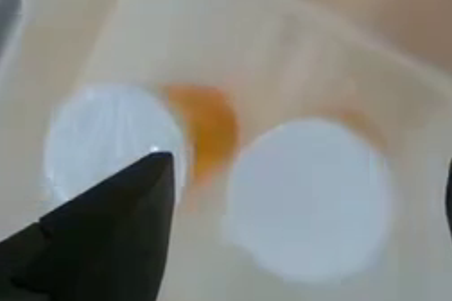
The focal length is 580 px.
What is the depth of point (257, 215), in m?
0.140
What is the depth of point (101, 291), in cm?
7.1
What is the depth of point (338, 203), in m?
0.133
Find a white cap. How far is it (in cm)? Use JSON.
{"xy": [309, 189], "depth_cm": 13.5}
